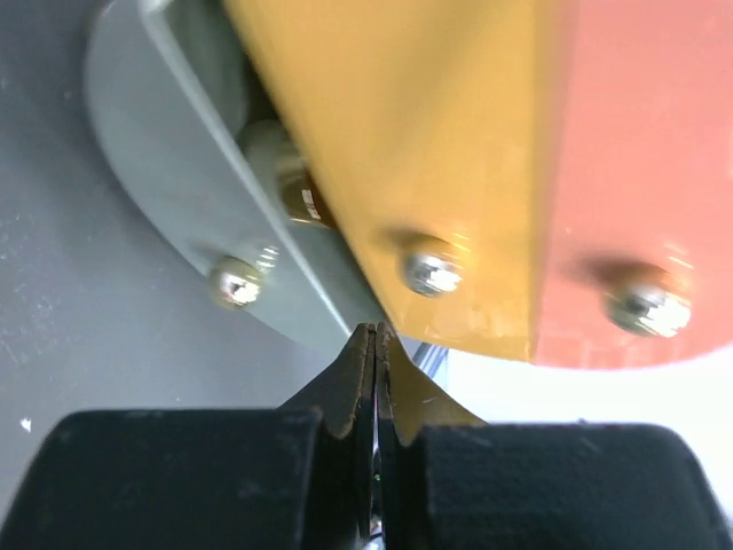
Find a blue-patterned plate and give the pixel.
I can't answer that: there isn't a blue-patterned plate in the photo.
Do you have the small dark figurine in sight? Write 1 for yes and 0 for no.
0
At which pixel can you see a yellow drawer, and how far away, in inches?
(424, 126), 4.7 in
